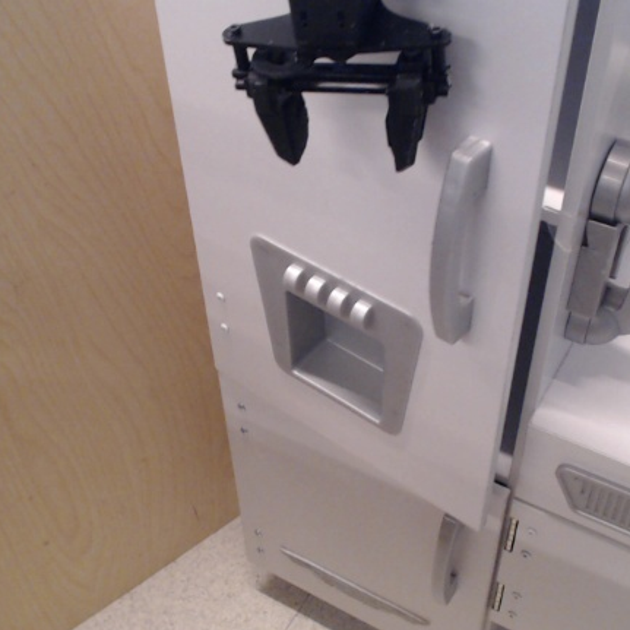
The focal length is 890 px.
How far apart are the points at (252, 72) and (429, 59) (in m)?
0.081
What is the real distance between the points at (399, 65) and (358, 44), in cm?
2.1
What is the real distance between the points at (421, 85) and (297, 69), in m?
0.060
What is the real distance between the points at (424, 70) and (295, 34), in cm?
5.9
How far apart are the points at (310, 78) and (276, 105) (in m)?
0.020
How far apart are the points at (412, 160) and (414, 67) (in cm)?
4.7
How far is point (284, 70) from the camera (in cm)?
41.0
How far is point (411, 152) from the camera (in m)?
0.416
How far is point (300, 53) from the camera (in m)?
0.389
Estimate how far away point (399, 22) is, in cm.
39.0
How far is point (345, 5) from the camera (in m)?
0.365
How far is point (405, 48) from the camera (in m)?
0.378
